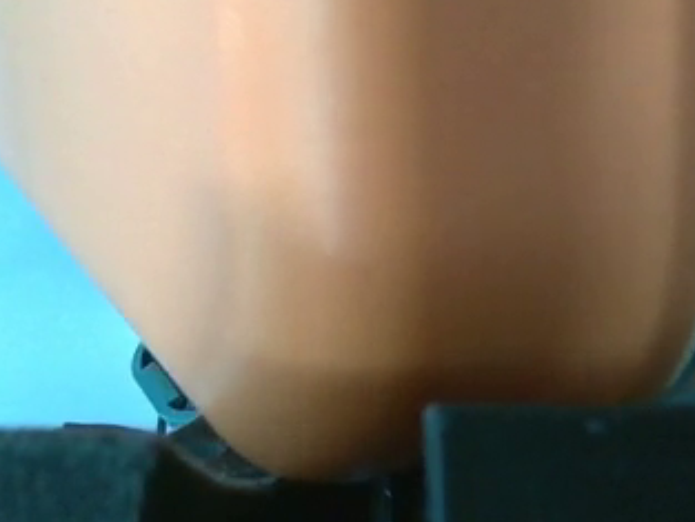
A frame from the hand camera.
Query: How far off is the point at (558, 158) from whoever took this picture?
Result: Approx. 6.0cm.
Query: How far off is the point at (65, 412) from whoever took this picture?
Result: Approx. 74.3cm.
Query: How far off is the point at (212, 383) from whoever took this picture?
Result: Approx. 7.4cm.
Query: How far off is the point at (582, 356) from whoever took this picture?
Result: Approx. 6.6cm.
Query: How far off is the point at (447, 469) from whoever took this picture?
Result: Approx. 3.3cm.
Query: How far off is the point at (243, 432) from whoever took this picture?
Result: Approx. 7.3cm.
